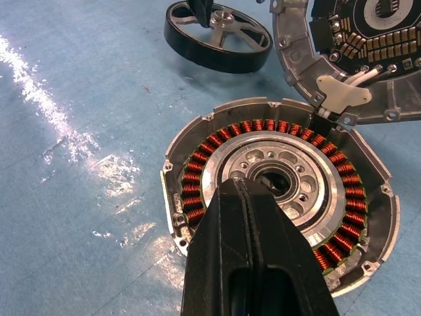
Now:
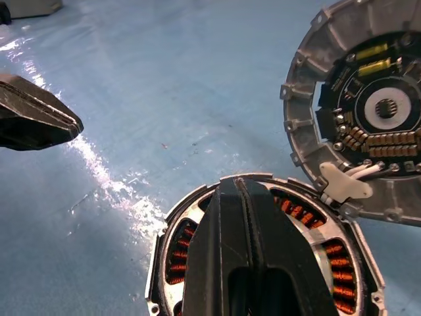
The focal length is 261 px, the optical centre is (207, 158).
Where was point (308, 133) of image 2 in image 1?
[301, 49]
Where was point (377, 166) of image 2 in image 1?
[375, 70]
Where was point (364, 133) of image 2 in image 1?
[362, 38]
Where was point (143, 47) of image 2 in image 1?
out of view
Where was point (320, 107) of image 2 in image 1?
[313, 18]
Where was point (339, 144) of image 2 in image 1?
[335, 54]
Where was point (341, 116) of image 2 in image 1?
[337, 24]
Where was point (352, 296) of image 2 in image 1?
[362, 194]
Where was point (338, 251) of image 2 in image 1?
[342, 159]
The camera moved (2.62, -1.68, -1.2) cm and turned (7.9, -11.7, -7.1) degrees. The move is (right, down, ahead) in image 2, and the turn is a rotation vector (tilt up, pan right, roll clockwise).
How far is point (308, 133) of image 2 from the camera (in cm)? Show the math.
In image 1: (301, 49)
Lens distortion: small
Without the rotation = (301, 49) rotated by (-7.9, 11.7, 7.1) degrees = (373, 97)
Disparity in x = 373 - 308 = 65 px
Pixels from centre = 373 - 207 = 166 px
Depth = (focal length * move right - pixels from centre * move ahead) / disparity = (261 * 2.62 - 166 * (-1.2)) / 65 = (683.82 - (-199.2)) / 65 = 883.02 / 65 = 13.6 cm
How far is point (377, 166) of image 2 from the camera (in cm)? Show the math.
In image 1: (375, 70)
Lens distortion: small
Without the rotation = (375, 70) rotated by (-7.9, 11.7, 7.1) degrees = (465, 124)
Disparity in x = 465 - 377 = 88 px
Pixels from centre = 465 - 207 = 258 px
Depth = (focal length * move right - pixels from centre * move ahead) / disparity = (261 * 2.62 - 258 * (-1.2)) / 88 = (683.82 - (-309.6)) / 88 = 993.42 / 88 = 11.3 cm
